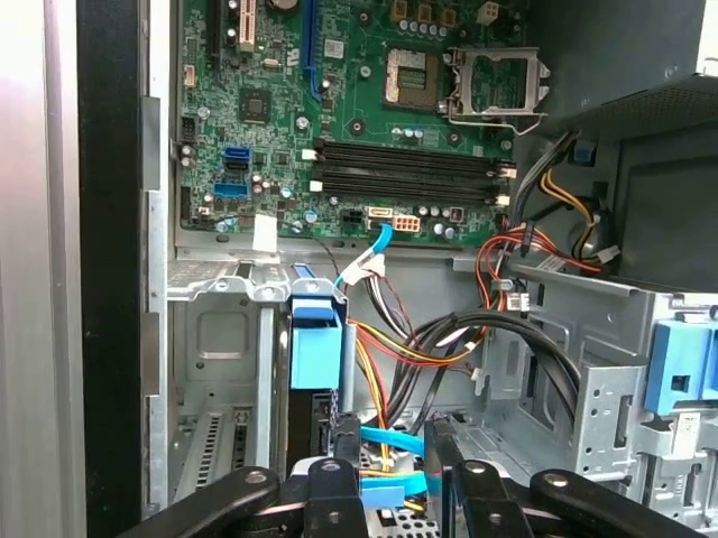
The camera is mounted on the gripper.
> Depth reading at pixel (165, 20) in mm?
153 millimetres
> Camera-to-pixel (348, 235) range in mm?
328 millimetres
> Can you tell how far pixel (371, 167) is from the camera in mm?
321 millimetres
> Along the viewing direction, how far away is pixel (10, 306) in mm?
303 millimetres
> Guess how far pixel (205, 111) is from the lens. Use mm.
296 millimetres
